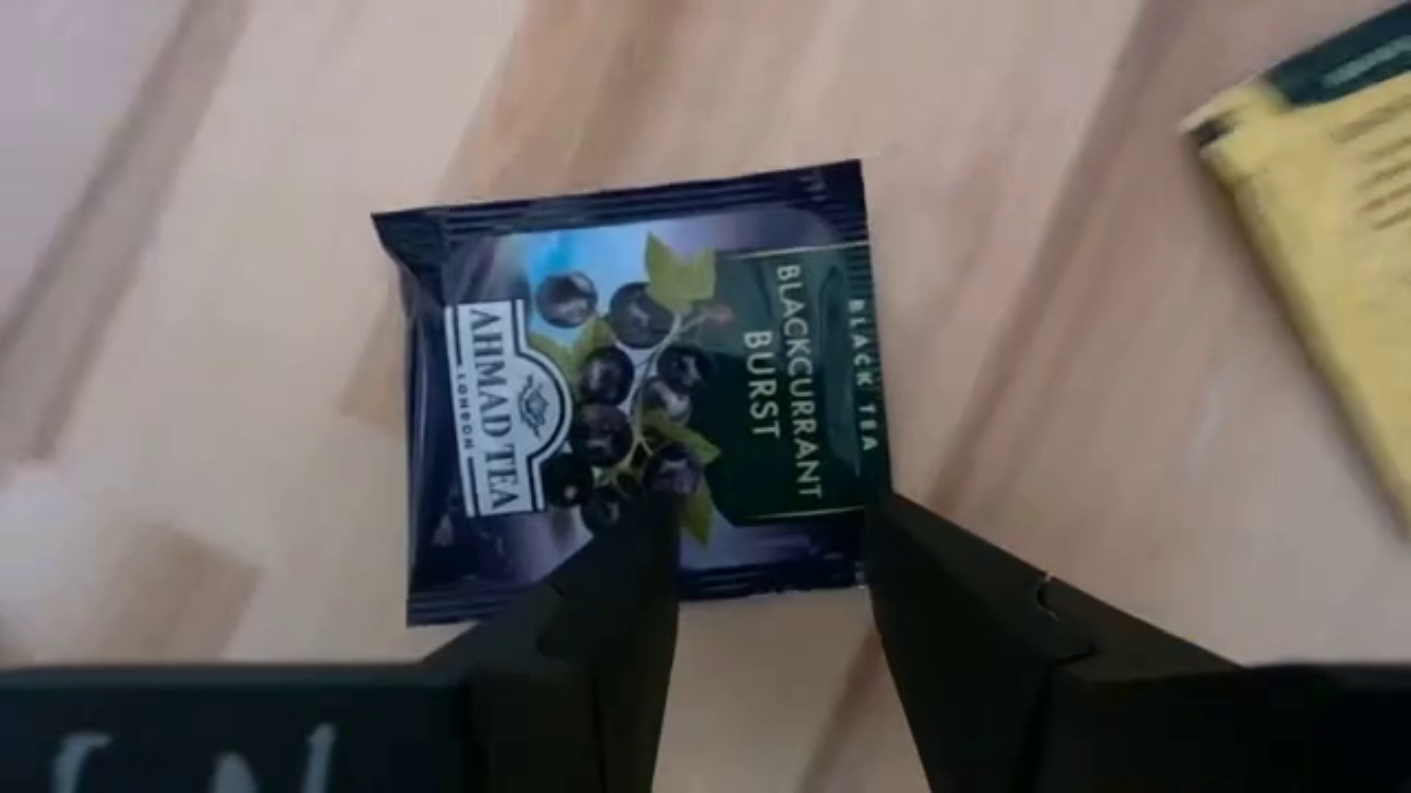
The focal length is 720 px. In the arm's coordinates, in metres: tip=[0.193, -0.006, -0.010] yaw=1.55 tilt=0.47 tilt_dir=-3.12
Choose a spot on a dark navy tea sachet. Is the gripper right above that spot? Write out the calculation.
Dark navy tea sachet: at (640, 419)
Spot straight below the gripper: (777, 526)
Offset right in the image ≈ -0.021 m
Offset up in the image ≈ 0.017 m
Image right, in the arm's axes = (cos(yaw), sin(yaw)) = (cos(1.55), sin(1.55)) = (0.021, 1.000)
Image up, in the arm's axes = (-sin(yaw), cos(yaw)) = (-1.000, 0.021)
Move = offset right × image right + offset up × image up = -0.021 × (0.021, 1.000) + 0.017 × (-1.000, 0.021) = (-0.017, -0.021) m
New position = tip + move = (0.193, -0.006) + (-0.017, -0.021) = (0.176, -0.027) m
Distance to move = √((-0.017)² + (-0.021)²) = 0.027 m
Lined up (within 0.02 m)? 0.027 ≥ 0.02, so no
